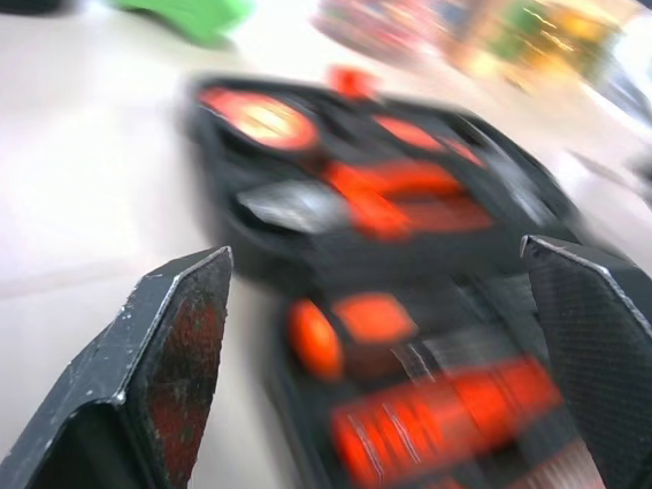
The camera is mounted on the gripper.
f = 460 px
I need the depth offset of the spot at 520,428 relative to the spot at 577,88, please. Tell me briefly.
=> -0.489 metres.
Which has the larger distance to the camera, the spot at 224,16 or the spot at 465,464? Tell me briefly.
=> The spot at 224,16 is the farther one.
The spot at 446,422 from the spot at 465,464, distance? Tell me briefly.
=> It comes to 0.014 metres.
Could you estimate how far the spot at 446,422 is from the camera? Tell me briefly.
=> Maybe 0.154 metres.
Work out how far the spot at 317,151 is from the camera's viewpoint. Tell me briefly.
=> About 0.240 metres from the camera.
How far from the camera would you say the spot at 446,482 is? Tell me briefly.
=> Maybe 0.140 metres.
